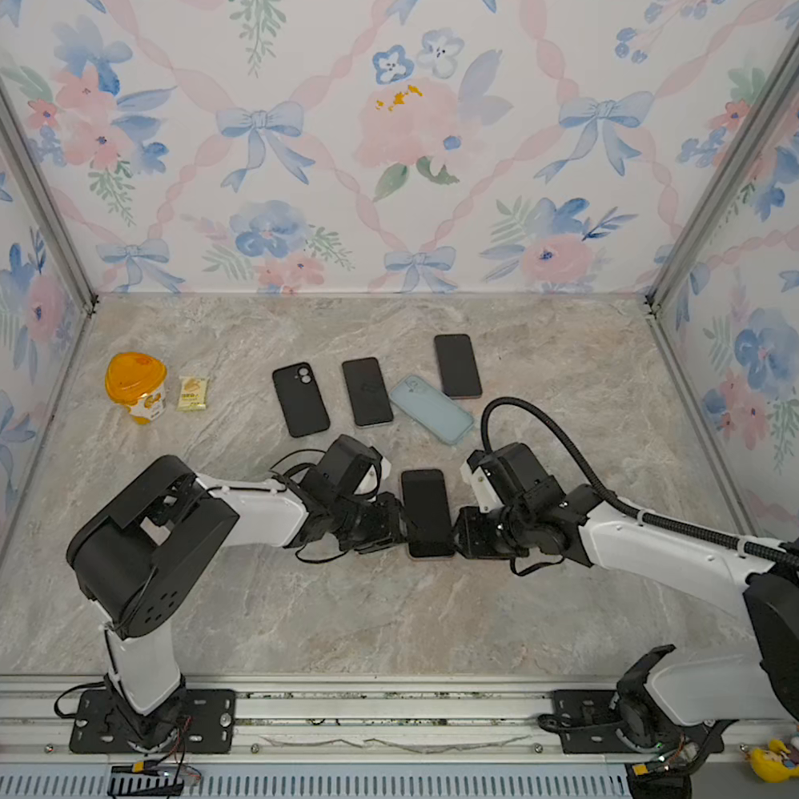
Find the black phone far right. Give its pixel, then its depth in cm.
(459, 378), 109.7 cm
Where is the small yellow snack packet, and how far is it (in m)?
(193, 390), 1.069 m
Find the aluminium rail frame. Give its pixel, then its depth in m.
(489, 742), 0.748 m
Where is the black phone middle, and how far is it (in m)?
(369, 398), 1.070 m
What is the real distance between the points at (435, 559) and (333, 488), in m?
0.251
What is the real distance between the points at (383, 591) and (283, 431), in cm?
31.6
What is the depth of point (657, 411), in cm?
106.3
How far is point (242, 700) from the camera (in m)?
0.787
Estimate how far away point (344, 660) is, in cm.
80.9
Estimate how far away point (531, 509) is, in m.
0.701
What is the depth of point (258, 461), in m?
0.999
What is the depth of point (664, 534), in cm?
55.4
